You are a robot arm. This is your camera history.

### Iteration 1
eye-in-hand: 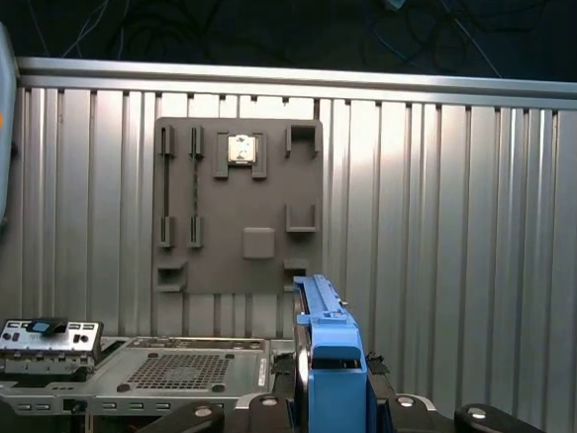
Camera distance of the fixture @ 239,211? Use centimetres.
~49.1 cm
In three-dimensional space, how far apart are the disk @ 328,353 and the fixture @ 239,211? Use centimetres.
~37.2 cm

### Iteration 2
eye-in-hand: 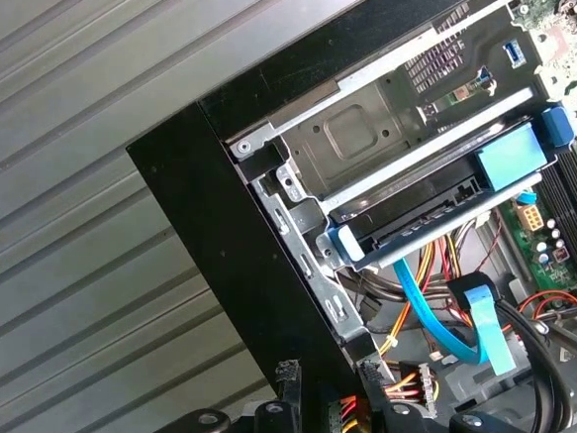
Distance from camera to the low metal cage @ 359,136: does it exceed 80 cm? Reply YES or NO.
NO
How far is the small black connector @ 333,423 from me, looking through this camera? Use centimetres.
~15.4 cm
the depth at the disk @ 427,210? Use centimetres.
~17.9 cm
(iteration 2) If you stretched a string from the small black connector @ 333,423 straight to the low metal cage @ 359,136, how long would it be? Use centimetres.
~23.1 cm
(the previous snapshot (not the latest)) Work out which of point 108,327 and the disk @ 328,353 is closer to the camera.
the disk @ 328,353

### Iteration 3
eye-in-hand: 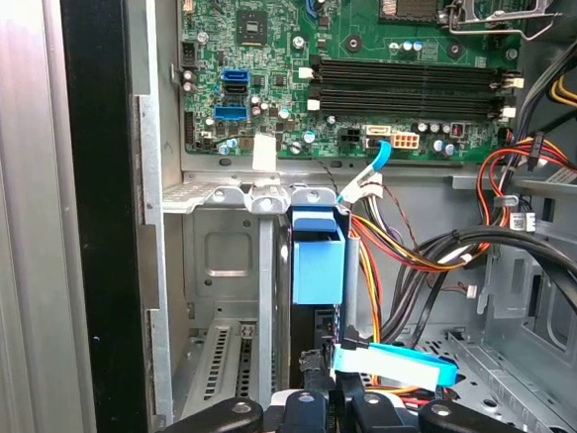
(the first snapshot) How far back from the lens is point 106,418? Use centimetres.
~46.8 cm
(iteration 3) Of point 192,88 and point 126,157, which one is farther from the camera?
point 192,88

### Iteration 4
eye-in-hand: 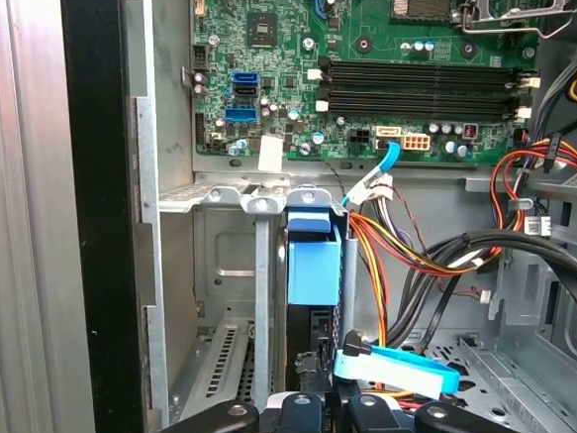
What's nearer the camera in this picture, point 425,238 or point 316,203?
point 316,203

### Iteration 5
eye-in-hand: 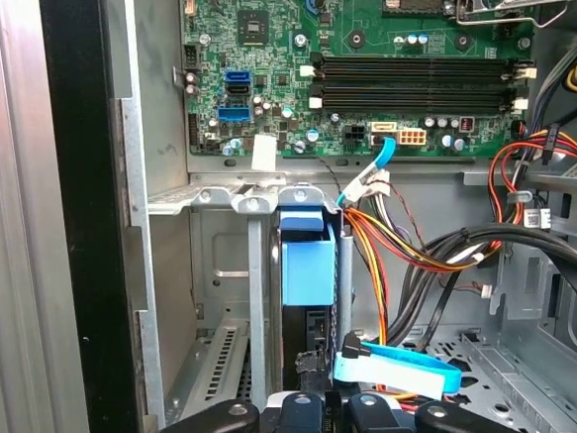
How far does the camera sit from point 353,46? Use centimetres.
~27.9 cm
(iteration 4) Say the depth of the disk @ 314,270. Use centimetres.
~16.0 cm
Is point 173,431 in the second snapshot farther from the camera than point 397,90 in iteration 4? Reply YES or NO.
NO
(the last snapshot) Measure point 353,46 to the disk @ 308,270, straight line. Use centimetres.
~19.0 cm
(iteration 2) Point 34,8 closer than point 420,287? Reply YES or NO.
NO
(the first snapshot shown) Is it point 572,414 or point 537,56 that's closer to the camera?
point 572,414
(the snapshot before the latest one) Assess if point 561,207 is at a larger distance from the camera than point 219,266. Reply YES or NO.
NO
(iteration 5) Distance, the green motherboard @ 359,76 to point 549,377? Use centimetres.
~24.5 cm
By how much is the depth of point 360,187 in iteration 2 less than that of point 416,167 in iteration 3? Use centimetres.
13.4 cm
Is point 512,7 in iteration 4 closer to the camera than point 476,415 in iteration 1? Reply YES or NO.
NO
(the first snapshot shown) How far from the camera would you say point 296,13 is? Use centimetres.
~133.2 cm
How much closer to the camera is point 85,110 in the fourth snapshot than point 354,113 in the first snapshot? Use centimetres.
37.1 cm
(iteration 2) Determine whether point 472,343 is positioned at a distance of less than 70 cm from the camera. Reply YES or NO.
YES
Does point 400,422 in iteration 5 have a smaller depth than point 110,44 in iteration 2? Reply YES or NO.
YES
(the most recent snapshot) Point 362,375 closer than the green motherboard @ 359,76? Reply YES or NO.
YES
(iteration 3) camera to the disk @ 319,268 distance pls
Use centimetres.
~16.0 cm
